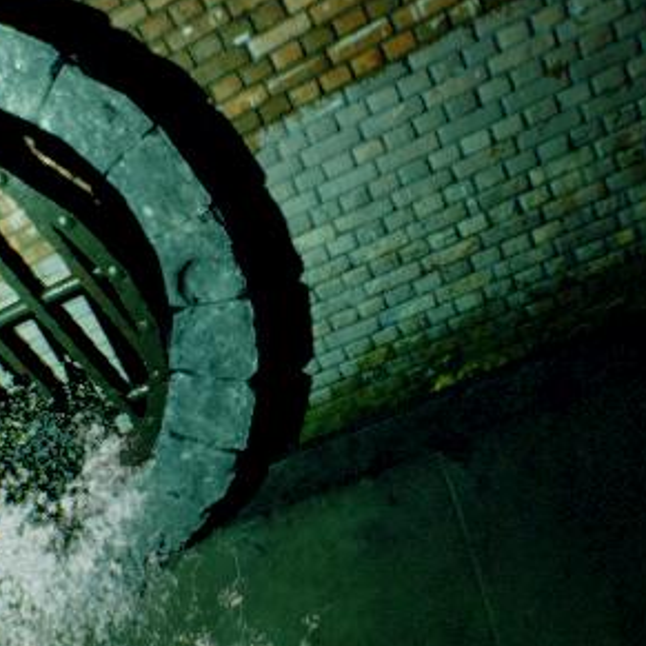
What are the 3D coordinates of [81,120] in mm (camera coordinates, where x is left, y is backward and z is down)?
(1069, -3069, -884)

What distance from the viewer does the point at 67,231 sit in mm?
3061

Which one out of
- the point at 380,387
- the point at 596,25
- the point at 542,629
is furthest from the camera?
the point at 380,387

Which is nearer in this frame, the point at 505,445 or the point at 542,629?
the point at 542,629

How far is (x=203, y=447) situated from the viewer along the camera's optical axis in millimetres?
3731

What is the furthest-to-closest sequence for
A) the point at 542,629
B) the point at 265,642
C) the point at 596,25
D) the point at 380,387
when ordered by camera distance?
the point at 380,387 > the point at 265,642 > the point at 596,25 > the point at 542,629

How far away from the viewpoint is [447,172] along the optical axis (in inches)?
136

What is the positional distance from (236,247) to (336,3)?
117 cm

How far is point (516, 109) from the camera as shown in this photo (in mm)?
3336

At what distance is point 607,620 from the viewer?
9.52 feet

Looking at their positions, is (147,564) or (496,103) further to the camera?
(147,564)

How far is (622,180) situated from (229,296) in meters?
1.95

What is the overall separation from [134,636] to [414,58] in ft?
11.0

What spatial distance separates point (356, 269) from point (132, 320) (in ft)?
3.80

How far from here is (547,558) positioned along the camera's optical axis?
10.7ft

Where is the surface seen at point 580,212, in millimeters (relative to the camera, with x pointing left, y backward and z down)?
(-1237, -3521, -535)

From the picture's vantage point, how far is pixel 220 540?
403cm

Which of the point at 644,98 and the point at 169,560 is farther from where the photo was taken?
the point at 169,560

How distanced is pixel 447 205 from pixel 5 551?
10.3 ft

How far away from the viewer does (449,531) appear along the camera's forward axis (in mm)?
3550

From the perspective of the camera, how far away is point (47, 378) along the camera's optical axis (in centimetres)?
366

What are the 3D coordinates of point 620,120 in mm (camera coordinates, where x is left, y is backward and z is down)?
(-1358, -3353, -926)

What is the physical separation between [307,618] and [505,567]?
1010 mm
